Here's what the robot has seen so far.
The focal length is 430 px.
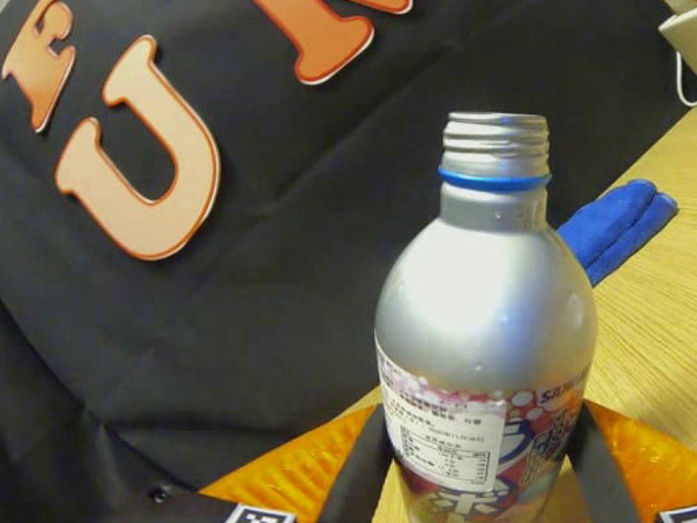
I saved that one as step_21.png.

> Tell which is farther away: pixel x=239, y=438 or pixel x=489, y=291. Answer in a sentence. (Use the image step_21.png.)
Pixel x=239, y=438 sits farther back.
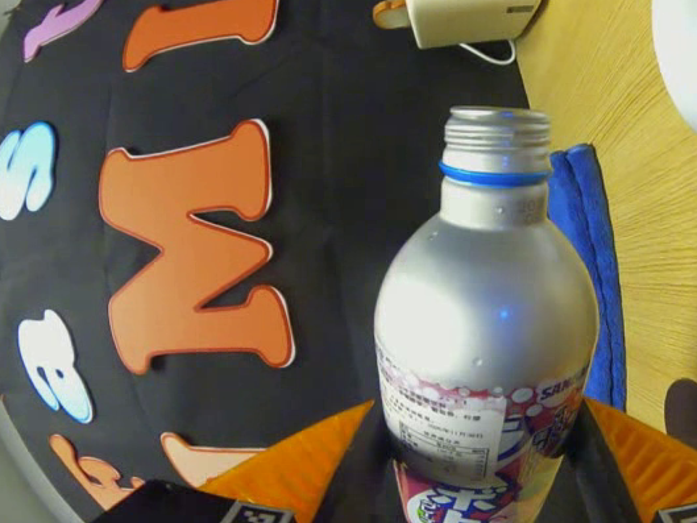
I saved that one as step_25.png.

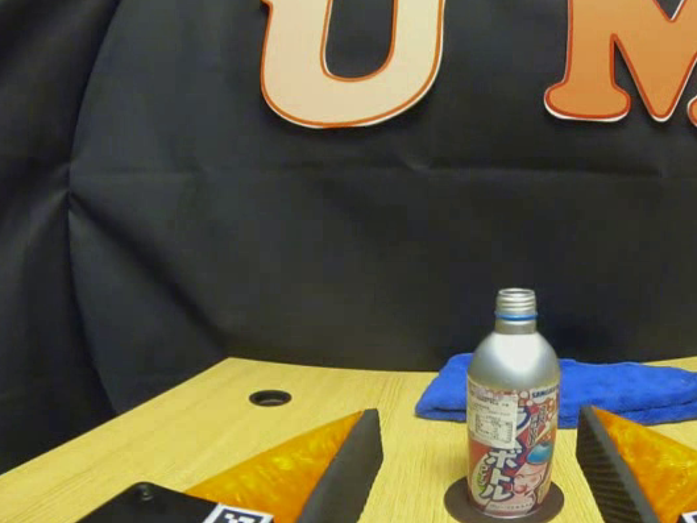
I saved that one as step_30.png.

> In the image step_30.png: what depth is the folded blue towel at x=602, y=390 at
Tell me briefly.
About 0.321m from the camera.
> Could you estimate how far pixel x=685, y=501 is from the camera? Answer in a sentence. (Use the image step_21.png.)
It's 0.056m away.
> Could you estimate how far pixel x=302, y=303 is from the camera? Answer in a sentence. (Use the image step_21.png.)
It's about 0.485m away.
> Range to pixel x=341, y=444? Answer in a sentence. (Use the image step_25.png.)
It's roughly 0.113m from the lens.
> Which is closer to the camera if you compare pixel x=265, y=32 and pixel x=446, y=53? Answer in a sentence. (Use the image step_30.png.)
Pixel x=446, y=53 is closer.
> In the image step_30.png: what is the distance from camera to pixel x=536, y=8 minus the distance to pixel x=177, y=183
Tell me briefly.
-0.153m, approximately.
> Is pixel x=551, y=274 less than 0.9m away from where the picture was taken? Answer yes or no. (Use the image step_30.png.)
yes
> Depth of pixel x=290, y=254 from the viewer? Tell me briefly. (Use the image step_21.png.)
0.463m, roughly.
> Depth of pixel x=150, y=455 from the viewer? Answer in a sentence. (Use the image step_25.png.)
That's 0.475m.
